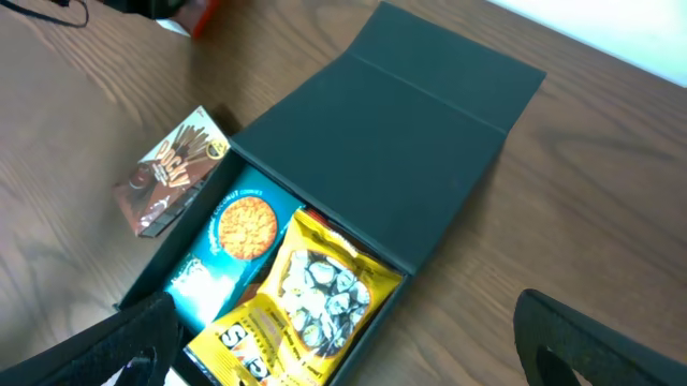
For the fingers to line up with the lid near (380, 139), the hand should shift 36 millimetres to the right.
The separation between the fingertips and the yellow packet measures 226 millimetres.
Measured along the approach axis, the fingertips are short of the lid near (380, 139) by 249 millimetres.
